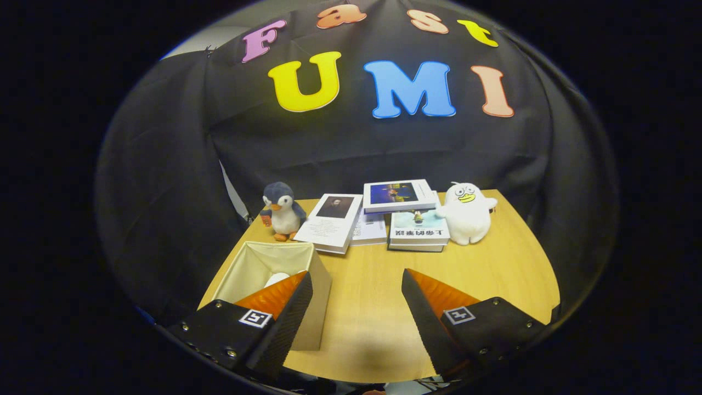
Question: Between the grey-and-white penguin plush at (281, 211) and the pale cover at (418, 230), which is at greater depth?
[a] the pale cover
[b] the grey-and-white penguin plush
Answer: [b] the grey-and-white penguin plush

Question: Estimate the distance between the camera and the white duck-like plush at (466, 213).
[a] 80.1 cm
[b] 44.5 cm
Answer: [b] 44.5 cm

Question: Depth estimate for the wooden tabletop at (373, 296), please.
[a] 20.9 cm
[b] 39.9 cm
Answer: [b] 39.9 cm

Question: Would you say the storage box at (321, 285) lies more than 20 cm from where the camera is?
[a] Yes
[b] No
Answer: [a] Yes

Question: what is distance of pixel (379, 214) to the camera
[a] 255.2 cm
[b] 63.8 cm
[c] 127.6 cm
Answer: [b] 63.8 cm

